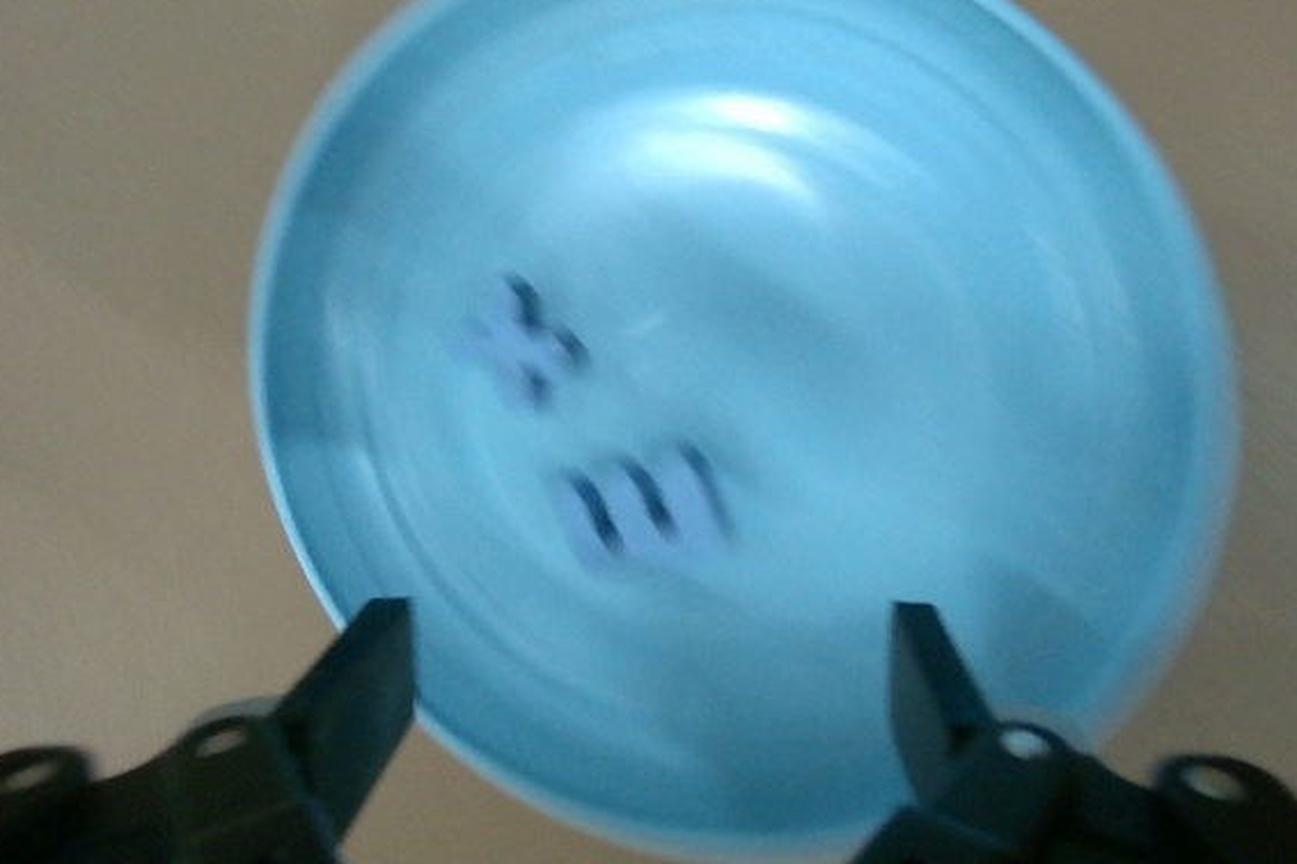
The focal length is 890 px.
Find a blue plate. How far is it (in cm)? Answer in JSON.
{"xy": [1112, 154], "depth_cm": 15.9}
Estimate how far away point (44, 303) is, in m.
0.235
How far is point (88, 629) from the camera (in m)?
0.255
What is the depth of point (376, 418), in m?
0.211
